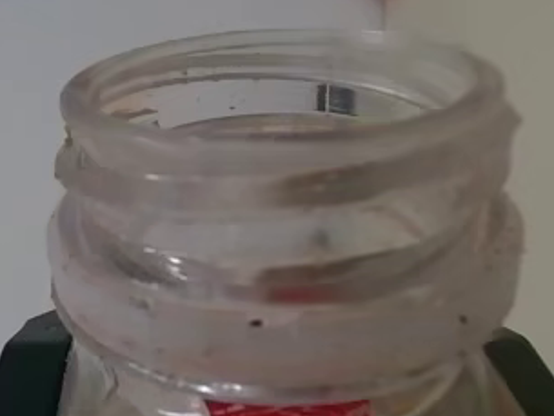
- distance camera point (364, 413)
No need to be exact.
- 7 centimeters
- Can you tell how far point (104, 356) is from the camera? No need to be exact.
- 7 centimeters
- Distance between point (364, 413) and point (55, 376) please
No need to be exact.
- 3 centimeters
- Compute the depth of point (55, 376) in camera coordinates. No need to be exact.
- 7 centimeters
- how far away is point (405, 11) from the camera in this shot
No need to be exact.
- 67 centimeters
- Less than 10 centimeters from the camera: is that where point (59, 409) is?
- Yes
